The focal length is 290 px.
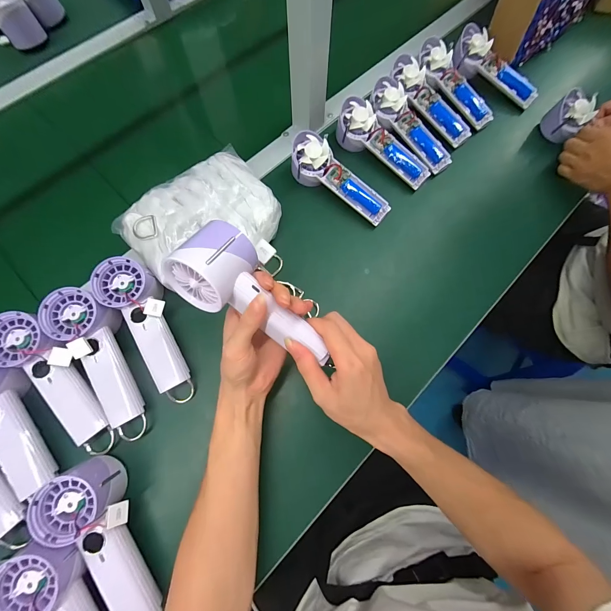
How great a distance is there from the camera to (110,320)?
0.368 metres

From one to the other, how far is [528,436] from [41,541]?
2.483 ft

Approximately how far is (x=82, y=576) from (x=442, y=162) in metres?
0.695

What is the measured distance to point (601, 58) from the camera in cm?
55.1

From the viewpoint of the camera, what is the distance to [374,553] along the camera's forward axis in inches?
15.25

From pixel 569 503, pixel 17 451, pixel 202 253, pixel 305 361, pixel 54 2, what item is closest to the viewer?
pixel 202 253

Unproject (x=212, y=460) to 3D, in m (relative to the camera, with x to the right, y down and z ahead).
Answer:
(-0.096, 0.158, 0.297)

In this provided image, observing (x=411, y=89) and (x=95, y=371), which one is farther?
(x=411, y=89)

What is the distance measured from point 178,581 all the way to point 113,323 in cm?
28.5

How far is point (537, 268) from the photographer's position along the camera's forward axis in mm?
590

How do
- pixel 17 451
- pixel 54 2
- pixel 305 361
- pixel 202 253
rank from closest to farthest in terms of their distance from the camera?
pixel 202 253, pixel 305 361, pixel 17 451, pixel 54 2

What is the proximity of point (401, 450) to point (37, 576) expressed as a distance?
1.203ft

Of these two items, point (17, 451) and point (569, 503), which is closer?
point (17, 451)

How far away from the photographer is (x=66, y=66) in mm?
583

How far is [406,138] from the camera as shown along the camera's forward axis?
1.550 ft

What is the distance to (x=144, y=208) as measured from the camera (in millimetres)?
402

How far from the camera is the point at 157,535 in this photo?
34.1 centimetres

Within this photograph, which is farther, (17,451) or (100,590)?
(17,451)

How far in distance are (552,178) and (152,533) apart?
2.526 ft

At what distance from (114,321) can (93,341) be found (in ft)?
0.120

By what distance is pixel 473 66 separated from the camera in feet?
1.717

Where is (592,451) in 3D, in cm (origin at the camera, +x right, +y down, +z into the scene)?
(44.4, 22.6, 44.7)

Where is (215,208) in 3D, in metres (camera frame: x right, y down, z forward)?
(-0.121, -0.131, 0.388)
